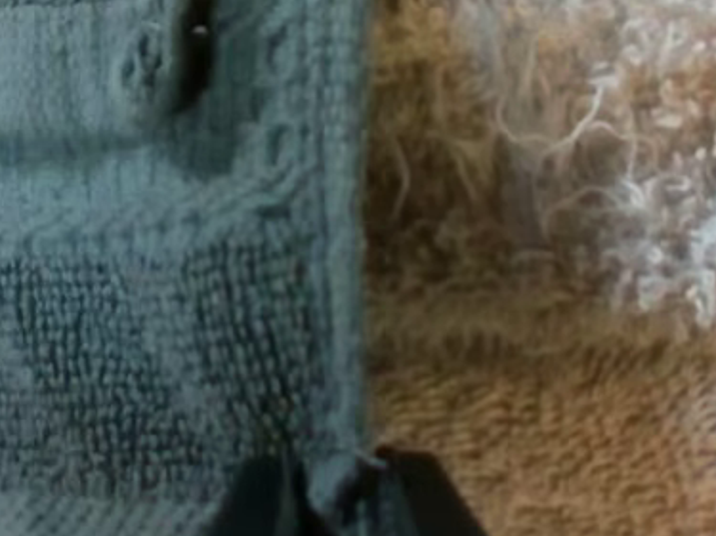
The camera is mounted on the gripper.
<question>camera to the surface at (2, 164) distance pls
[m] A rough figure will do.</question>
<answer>0.14</answer>
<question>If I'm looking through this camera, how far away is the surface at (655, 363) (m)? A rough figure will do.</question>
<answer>0.14</answer>
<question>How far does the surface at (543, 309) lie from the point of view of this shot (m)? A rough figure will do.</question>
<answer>0.14</answer>
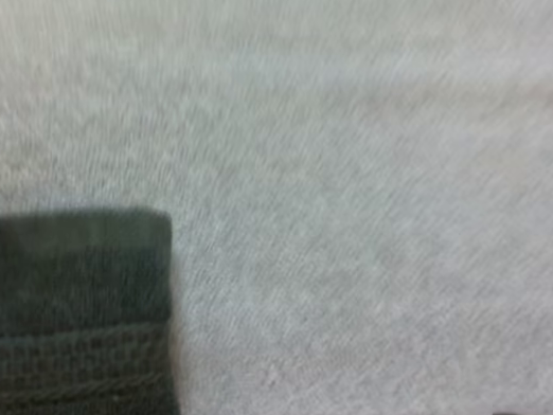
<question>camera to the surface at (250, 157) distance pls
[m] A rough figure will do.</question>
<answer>0.27</answer>
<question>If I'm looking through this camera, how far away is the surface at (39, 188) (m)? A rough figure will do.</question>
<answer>0.25</answer>
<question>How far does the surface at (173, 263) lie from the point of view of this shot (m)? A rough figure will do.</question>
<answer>0.26</answer>
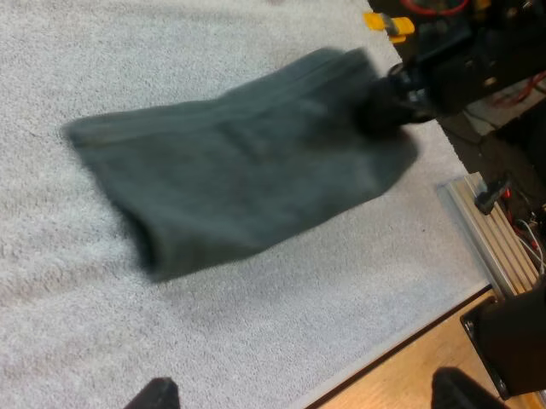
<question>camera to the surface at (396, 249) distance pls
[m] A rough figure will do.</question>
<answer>0.51</answer>
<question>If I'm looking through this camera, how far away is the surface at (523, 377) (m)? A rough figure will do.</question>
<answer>0.48</answer>
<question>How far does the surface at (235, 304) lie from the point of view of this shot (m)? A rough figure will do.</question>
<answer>0.37</answer>
